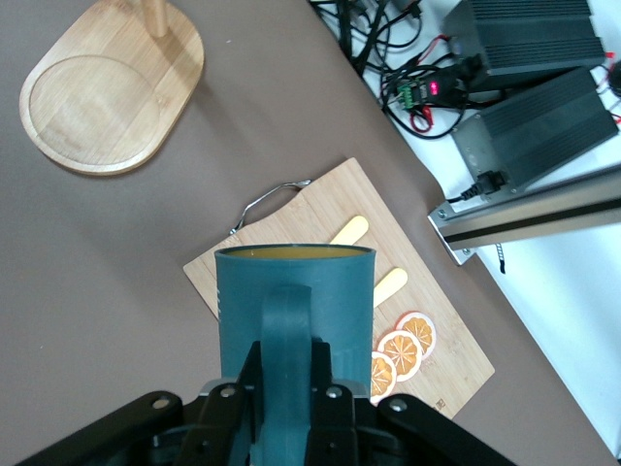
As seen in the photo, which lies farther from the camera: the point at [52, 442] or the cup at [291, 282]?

The point at [52, 442].

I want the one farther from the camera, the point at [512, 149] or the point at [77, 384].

The point at [512, 149].

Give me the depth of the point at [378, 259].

45.0 cm.

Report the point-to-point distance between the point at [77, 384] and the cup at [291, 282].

32.2 cm.

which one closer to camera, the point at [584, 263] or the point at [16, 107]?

The point at [16, 107].

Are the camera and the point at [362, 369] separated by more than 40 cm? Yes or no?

No.

